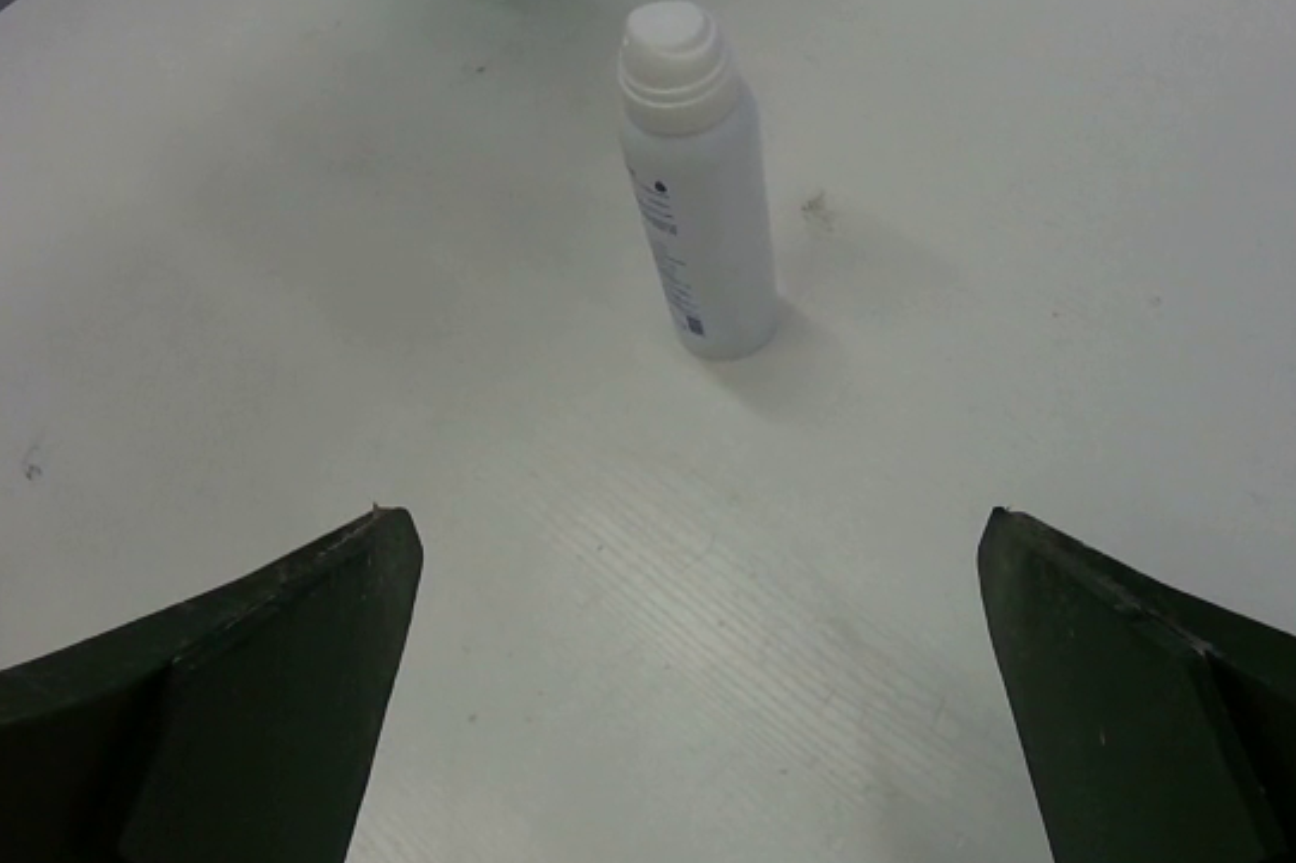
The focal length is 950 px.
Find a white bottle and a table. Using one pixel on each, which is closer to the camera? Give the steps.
White bottle: pixel (699, 187), depth ≈ 28.5 cm
Table: pixel (1132, 187), depth ≈ 39.0 cm
Compare the depths: 28.5 < 39.0
Closer to the camera: white bottle
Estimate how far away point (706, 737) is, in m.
0.318
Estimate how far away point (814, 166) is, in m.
0.417
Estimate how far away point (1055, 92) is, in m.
0.418
